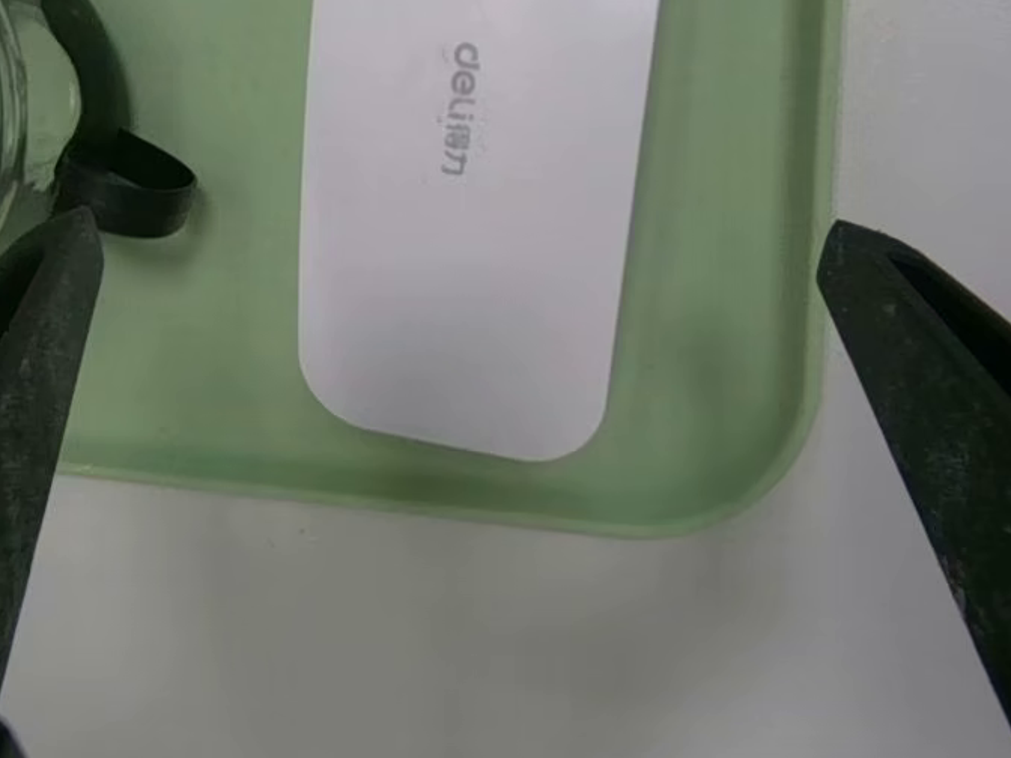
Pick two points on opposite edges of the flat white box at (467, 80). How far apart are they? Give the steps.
Physical span ≈ 6.1 cm
Endpoints: (308, 63), (646, 101)
Span in pixels = √((646 - 308)² + (101 - 63)²) = 340 px
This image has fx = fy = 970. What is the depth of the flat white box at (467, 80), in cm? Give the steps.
Distance from the camera = focal length × physical span / span in pixels = 970 × 6.1 / 340 = 17.4 cm
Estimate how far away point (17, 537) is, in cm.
9.0
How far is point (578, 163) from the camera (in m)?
0.167
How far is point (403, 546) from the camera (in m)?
0.224
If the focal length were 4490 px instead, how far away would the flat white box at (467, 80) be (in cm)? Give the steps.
Distance from the camera = focal length × physical span / span in pixels = 4490 × 6.1 / 340 = 80.6 cm
